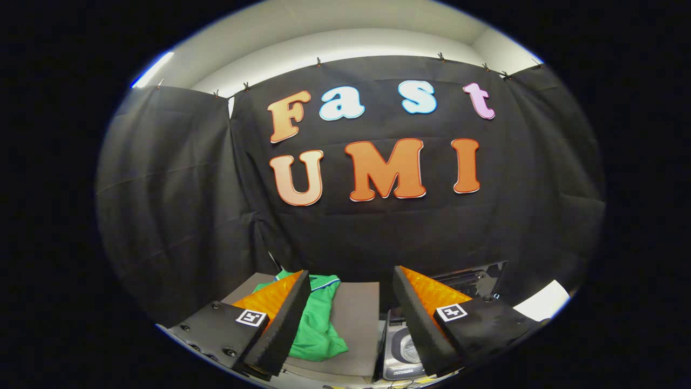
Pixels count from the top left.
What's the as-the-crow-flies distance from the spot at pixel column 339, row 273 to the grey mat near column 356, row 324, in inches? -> 33.1 in.
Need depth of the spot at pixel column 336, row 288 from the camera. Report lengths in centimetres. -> 40.6 cm.
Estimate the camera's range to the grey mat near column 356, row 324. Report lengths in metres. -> 0.268 m.
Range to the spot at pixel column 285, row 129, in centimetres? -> 92.5 cm.
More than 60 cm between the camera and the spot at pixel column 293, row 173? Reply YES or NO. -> YES.
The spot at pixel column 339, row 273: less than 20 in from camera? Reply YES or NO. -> NO.
